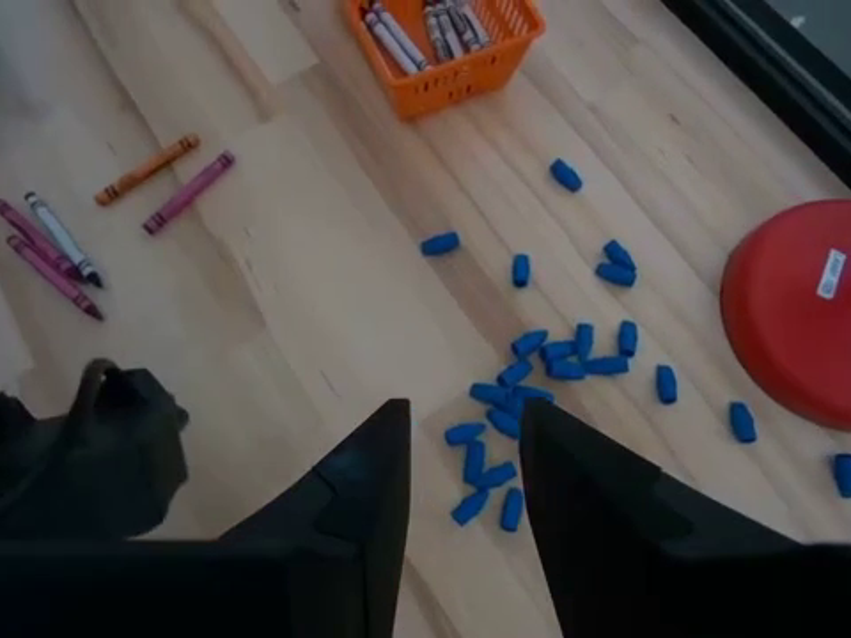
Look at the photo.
**Question:** To protect a centred gripper from the orange crayon located at (133, 178), on which side should a bumper pad go, left or right?
**Answer:** Left

**Question:** If the box drawn around the red crayon located at (46, 250) is expanded until it covers the magenta crayon located at (185, 195) too, which vertical edge of the box stays where it was, the right or left one?
**Answer:** Left

**Question:** If the magenta crayon located at (185, 195) were knocked directly away from the red crayon located at (46, 250), would it slide toward the left or right edge of the picture?
**Answer:** Right

**Question:** During a left-to-right gripper sweep in the camera's view, is the orange crayon located at (133, 178) reached before or after the gripper's present spot?
**Answer:** Before

